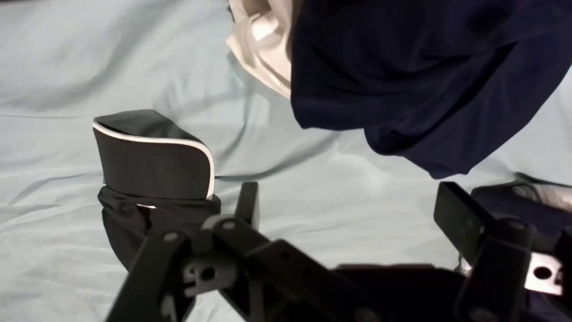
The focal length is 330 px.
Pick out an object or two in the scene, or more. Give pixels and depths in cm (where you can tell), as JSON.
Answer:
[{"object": "dark shirt", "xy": [415, 76]}, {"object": "white shirt", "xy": [266, 49], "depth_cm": 22.6}]

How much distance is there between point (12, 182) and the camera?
14.97 inches

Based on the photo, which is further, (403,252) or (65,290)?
(65,290)

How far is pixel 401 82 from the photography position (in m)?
0.199

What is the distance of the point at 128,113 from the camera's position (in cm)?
32.3

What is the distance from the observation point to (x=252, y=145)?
346mm

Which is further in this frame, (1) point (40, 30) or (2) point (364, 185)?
(2) point (364, 185)

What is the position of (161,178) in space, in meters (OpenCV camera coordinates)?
(-0.134, 0.017, 0.347)

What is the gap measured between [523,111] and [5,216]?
568mm

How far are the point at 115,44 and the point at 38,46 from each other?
0.224ft

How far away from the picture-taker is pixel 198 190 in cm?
36.4

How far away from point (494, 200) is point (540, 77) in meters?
0.188

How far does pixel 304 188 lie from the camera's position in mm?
386

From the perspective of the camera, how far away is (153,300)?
8.1 cm

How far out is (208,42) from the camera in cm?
28.1

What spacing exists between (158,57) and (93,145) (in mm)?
131

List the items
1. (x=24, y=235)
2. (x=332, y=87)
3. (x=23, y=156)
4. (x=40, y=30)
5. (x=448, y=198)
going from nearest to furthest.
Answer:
(x=448, y=198) → (x=332, y=87) → (x=40, y=30) → (x=23, y=156) → (x=24, y=235)

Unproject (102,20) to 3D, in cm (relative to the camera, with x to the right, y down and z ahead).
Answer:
(-15.4, -11.8, 27.3)
